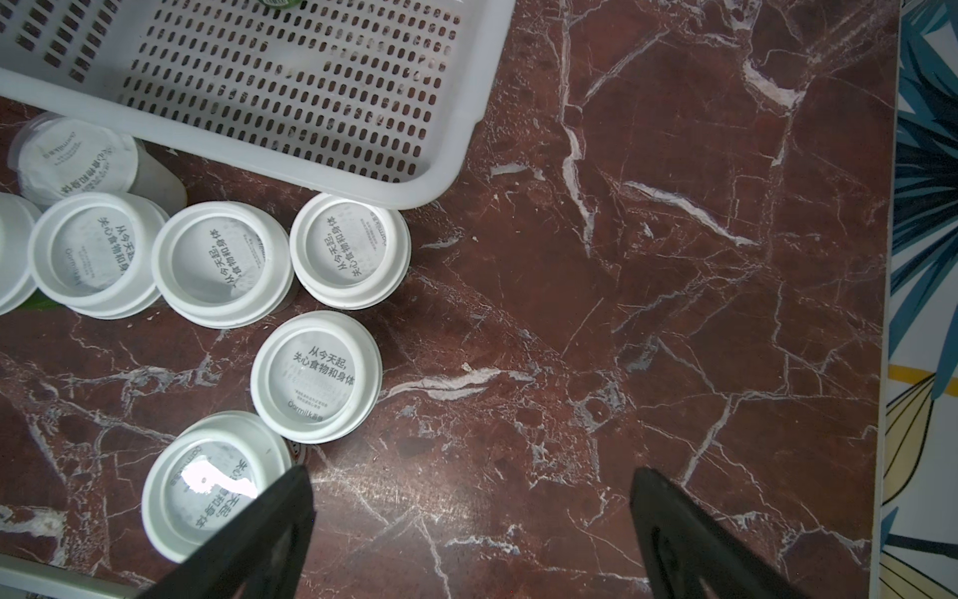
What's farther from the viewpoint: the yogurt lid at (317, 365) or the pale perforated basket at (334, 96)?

The pale perforated basket

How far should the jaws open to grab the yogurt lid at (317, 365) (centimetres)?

About 7.0 centimetres

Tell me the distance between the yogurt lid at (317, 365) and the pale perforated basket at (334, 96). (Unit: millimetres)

About 220 millimetres

